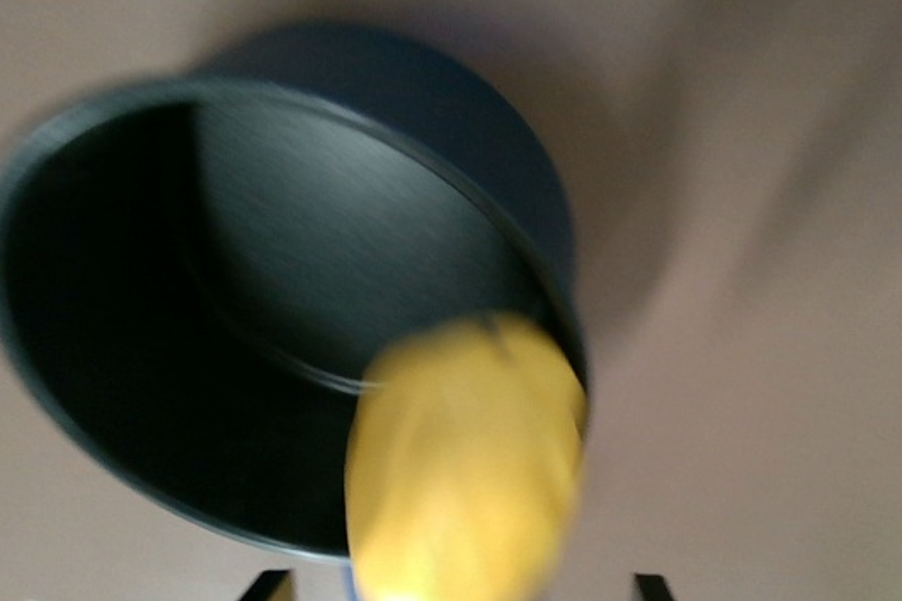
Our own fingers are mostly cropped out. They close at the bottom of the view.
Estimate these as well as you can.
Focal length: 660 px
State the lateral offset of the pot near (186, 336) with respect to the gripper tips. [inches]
4.5 inches left

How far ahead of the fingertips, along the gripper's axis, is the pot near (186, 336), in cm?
9.9 centimeters

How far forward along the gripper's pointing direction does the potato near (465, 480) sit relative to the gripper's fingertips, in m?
0.009 meters

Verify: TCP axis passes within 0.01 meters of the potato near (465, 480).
nope

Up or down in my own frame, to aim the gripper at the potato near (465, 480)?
up

